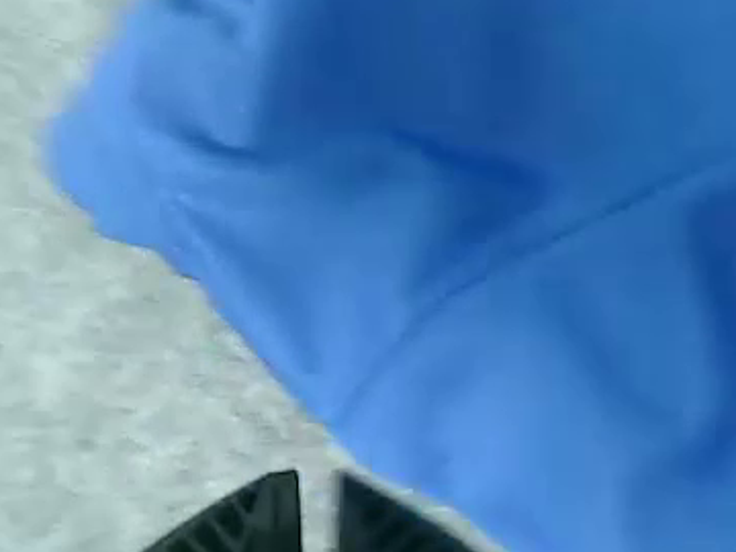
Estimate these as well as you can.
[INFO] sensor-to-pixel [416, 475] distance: 20.4 cm
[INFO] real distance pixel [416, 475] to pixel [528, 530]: 2.7 cm
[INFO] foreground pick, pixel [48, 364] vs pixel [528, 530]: pixel [528, 530]
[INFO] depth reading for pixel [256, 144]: 21.3 cm
